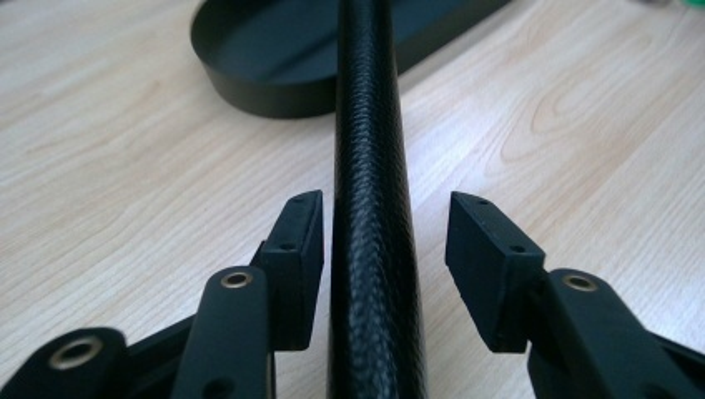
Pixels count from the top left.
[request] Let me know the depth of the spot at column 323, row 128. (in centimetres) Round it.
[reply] That's 23 centimetres.
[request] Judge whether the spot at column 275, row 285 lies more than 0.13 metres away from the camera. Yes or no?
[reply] no
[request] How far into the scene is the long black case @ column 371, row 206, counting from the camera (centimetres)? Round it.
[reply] Estimated at 10 centimetres.
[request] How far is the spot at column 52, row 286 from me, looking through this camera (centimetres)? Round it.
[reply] Close to 19 centimetres.
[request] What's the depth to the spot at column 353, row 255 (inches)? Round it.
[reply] It's roughly 4 inches from the lens.
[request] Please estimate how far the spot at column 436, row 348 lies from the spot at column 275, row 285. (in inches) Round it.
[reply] They're about 4 inches apart.
